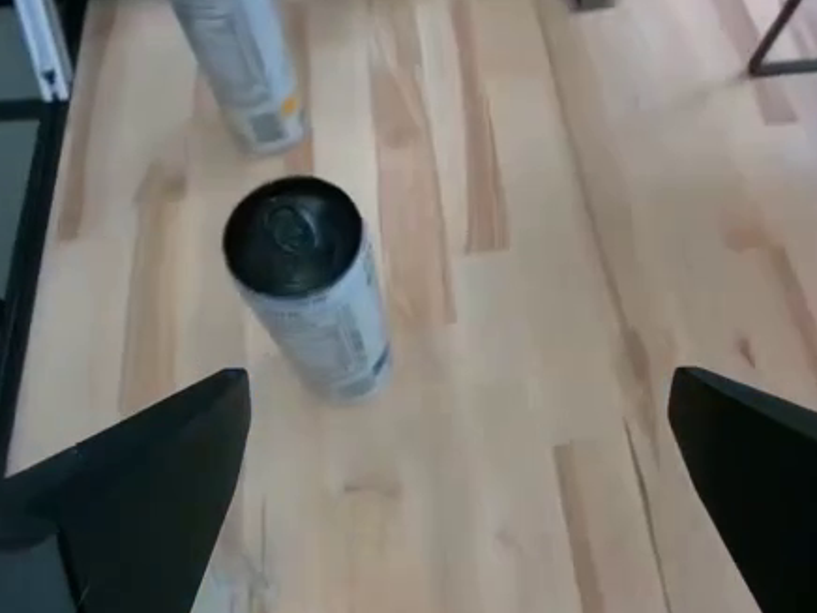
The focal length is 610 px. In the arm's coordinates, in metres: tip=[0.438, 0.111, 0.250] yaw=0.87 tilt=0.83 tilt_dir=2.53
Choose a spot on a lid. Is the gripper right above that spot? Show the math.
Lid: at (293, 231)
Going straight down, the gripper lands at: (478, 538)
Error right in the picture ~ -0.067 m
Error up in the picture ~ 0.097 m
Picture right, in the arm's axes = (cos(yaw), sin(yaw)) = (cos(0.87), sin(0.87)) = (0.645, 0.764)
Picture up, in the arm's axes = (-sin(yaw), cos(yaw)) = (-0.764, 0.645)
Move = error right * picture right + error up * picture up = -0.067 * (0.645, 0.764) + 0.097 * (-0.764, 0.645) = (-0.117, 0.011) m
New position = tip + move = (0.438, 0.111) + (-0.117, 0.011) = (0.321, 0.122) m
Distance to move = sqrt((-0.117)**2 + 0.011**2) = 0.118 m
Lined up (within 0.02 m)? 0.118 >= 0.02, so no
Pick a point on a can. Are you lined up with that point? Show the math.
Can: at (229, 55)
Going straight down, the gripper lands at: (478, 538)
Error right in the picture ~ -0.134 m
Error up in the picture ~ 0.252 m
Picture right, in the arm's axes = (cos(yaw), sin(yaw)) = (cos(0.87), sin(0.87)) = (0.645, 0.764)
Picture up, in the arm's axes = (-sin(yaw), cos(yaw)) = (-0.764, 0.645)
Move = error right * picture right + error up * picture up = -0.134 * (0.645, 0.764) + 0.252 * (-0.764, 0.645) = (-0.279, 0.060) m
New position = tip + move = (0.438, 0.111) + (-0.279, 0.060) = (0.159, 0.171) m
Distance to move = sqrt((-0.279)**2 + 0.060**2) = 0.285 m
Lined up (within 0.02 m)? 0.285 >= 0.02, so no
